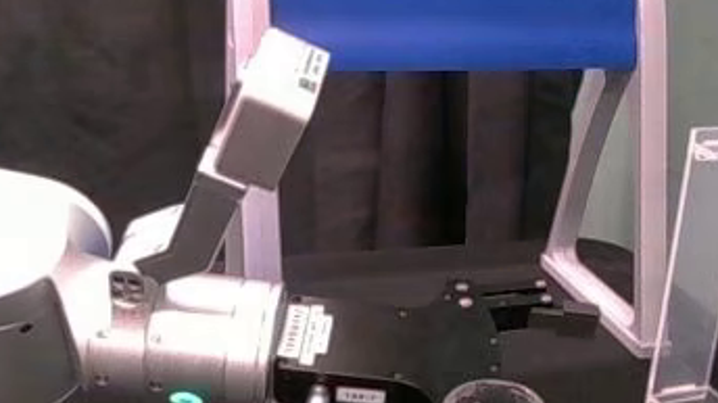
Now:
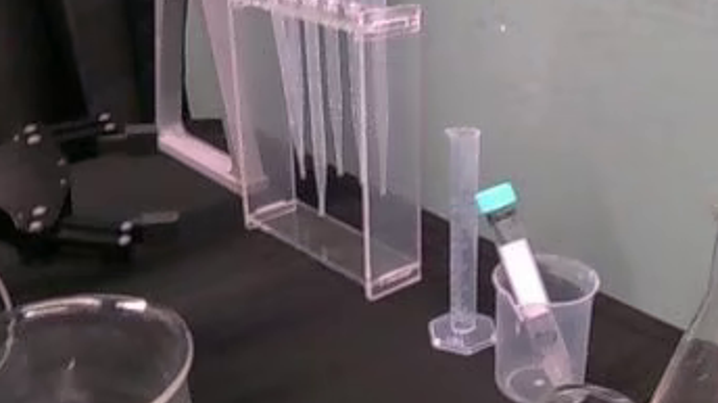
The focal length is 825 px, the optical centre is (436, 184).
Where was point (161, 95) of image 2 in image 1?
[562, 216]
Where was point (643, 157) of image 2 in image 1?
out of view
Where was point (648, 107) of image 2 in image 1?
out of view
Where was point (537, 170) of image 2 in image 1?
out of view
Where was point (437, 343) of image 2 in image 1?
out of view
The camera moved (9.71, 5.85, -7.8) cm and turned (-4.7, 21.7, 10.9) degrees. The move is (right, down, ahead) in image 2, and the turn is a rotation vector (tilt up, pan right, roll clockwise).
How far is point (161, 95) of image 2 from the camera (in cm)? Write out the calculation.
Same point in image 1: (562, 216)
Lens distortion: small
Without the rotation = (562, 216) rotated by (4.7, -21.7, -10.9) degrees = (244, 153)
Disparity in x = 244 − 161 = 83 px
Pixels from centre = 244 − 436 = -192 px
Depth = (focal length × move right − pixels from centre × move ahead) / disparity = (825 × 9.71 − (-192) × (-7.8)) / 83 = (8010.75 − 1497.6) / 83 = 6513.15 / 83 = 78.5 cm
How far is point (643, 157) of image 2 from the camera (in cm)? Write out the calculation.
Same point in image 1: out of view, so can't triangulate
Depth by eye ≈ 82.5 cm
